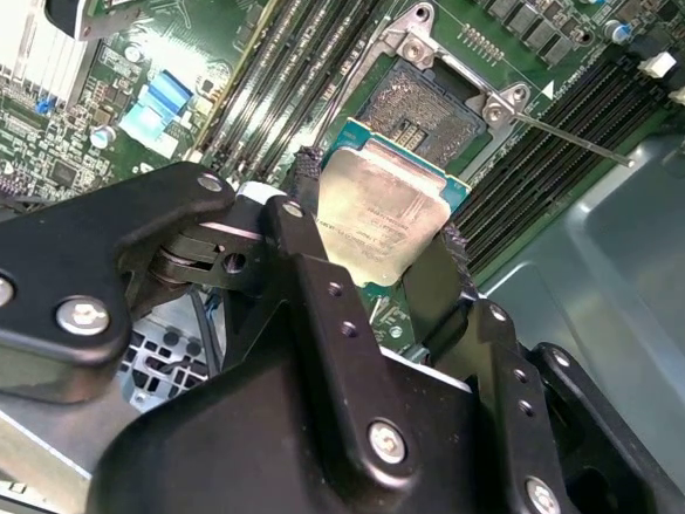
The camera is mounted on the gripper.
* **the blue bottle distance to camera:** not found
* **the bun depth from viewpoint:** can't see any bun
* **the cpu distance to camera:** 140 mm
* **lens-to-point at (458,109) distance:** 207 mm
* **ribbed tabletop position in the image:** no ribbed tabletop visible
